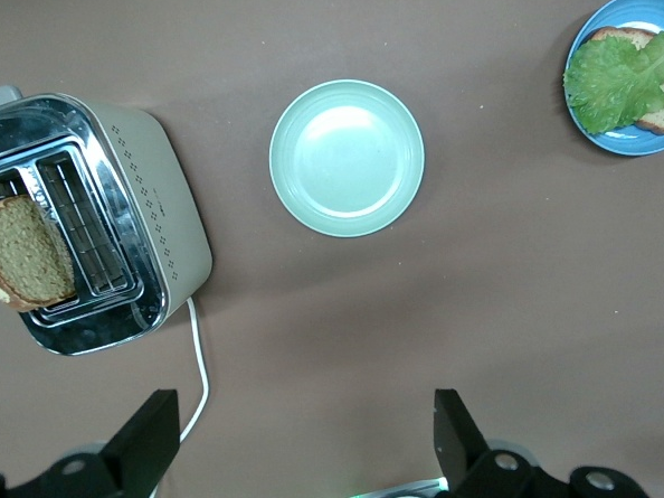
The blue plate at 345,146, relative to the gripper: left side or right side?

Right.

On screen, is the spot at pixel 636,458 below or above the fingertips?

Below.

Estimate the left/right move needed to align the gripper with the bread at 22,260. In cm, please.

28.0 centimeters left.

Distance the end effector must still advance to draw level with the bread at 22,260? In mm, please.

About 236 millimeters.

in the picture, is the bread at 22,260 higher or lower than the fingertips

Higher.

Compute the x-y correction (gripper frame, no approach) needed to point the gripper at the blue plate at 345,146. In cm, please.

2.3 centimeters right / 14.2 centimeters up.

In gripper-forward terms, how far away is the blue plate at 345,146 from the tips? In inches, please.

About 16.6 inches.

